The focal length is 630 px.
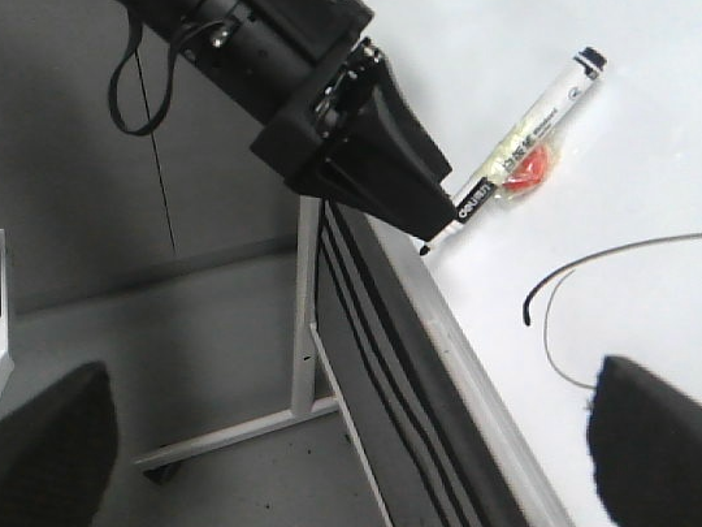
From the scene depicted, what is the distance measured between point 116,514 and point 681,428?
120.3 centimetres

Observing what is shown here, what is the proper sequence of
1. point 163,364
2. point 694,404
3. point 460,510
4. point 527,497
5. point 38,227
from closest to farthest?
point 694,404 < point 527,497 < point 460,510 < point 38,227 < point 163,364

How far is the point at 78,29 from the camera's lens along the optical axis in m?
0.87

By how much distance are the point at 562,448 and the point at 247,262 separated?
1193 mm

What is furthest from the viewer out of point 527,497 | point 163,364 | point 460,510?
point 163,364

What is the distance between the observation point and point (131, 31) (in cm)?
29.3

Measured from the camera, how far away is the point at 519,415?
12.83 inches

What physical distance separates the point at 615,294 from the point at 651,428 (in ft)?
0.72

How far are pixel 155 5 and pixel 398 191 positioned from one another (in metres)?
0.13

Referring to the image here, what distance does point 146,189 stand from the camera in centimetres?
116.3

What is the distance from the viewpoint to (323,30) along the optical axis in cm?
26.1

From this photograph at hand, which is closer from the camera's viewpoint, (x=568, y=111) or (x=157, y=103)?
(x=568, y=111)

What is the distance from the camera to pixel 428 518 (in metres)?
0.56

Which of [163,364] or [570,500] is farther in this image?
[163,364]

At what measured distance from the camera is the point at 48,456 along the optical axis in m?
0.09

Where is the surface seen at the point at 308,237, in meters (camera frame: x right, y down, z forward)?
(-0.049, -0.030, 0.738)

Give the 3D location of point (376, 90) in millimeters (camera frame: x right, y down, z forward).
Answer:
(11, -75, 272)

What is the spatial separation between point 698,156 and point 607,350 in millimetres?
97

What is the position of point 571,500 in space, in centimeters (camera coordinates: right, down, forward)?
(10.2, 10.9, 30.0)

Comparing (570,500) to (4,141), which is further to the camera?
(4,141)

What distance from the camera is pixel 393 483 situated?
0.64m

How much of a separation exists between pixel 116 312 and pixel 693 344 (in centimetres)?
127.7

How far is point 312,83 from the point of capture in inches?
9.68
